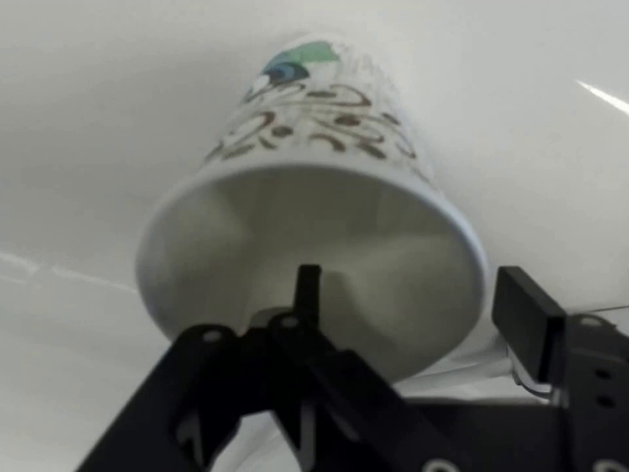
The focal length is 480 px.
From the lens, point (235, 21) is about 19.1 centimetres away.
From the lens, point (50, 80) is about 20.7 centimetres away.
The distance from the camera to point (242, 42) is 19.5 centimetres.
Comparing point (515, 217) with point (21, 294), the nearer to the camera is point (515, 217).
